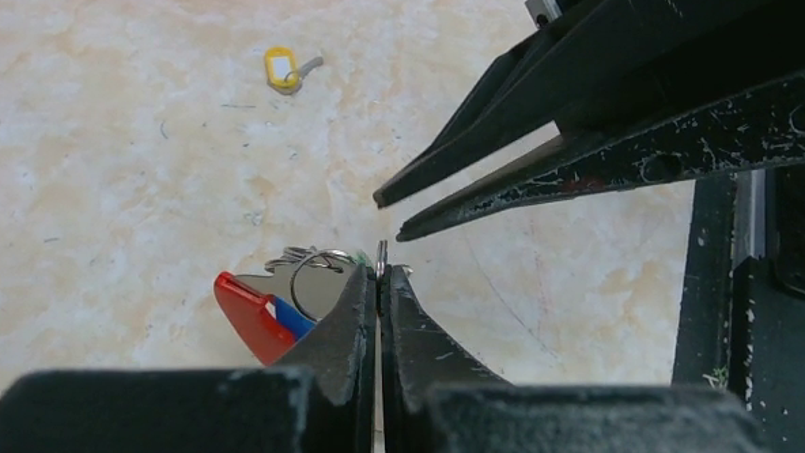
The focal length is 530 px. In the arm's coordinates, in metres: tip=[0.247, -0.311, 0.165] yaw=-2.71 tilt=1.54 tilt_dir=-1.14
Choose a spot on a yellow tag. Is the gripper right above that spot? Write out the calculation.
Yellow tag: pixel (284, 67)
Where the gripper would land: (360, 434)
Error right in the picture ≈ -0.068 m
Error up in the picture ≈ 0.268 m
Picture right, in the arm's axes = (cos(yaw), sin(yaw)) = (cos(-2.71), sin(-2.71)) = (-0.908, -0.418)
Picture up, in the arm's axes = (-sin(yaw), cos(yaw)) = (0.418, -0.908)
Move = error right × picture right + error up × picture up = -0.068 × (-0.908, -0.418) + 0.268 × (0.418, -0.908) = (0.174, -0.215) m
New position = tip + move = (0.247, -0.311) + (0.174, -0.215) = (0.421, -0.526) m
Distance to move = √(0.174² + (-0.215)²) = 0.277 m
Lined up (within 0.02 m)? 0.277 ≥ 0.02, so no
